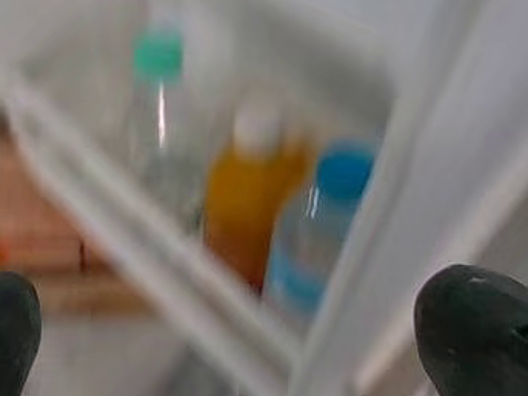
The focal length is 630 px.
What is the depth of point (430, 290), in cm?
9.9
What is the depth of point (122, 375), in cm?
81.6
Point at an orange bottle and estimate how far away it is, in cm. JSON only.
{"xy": [242, 202], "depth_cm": 38.3}
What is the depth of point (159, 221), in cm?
43.2
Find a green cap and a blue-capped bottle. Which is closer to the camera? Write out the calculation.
Green cap: at (156, 59), depth ~ 36.6 cm
Blue-capped bottle: at (314, 221), depth ~ 33.1 cm
Comparison: 33.1 < 36.6
Closer: blue-capped bottle
